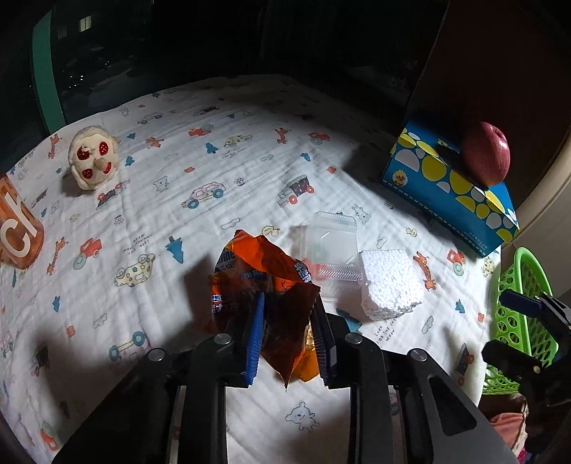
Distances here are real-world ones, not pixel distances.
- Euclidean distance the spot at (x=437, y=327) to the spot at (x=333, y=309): 122mm
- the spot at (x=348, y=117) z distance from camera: 419mm
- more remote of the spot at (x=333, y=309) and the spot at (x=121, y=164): the spot at (x=121, y=164)
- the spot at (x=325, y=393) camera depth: 142mm
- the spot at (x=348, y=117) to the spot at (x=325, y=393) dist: 496mm
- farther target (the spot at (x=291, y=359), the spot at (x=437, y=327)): the spot at (x=437, y=327)
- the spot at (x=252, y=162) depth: 277mm
